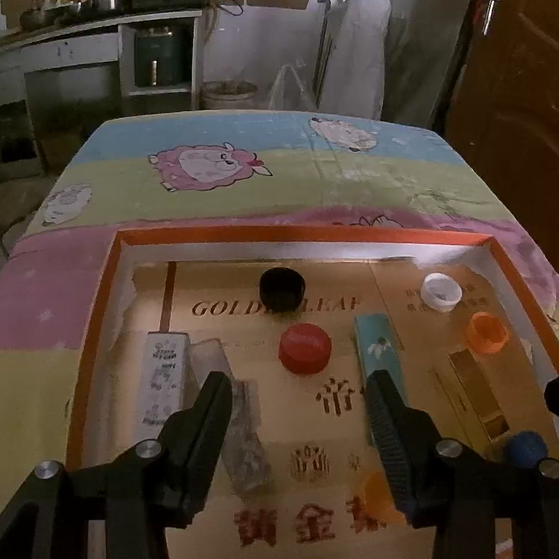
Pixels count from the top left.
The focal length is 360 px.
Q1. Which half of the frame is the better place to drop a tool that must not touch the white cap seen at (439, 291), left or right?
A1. left

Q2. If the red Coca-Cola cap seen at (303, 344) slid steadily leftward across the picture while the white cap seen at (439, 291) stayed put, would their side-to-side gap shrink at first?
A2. no

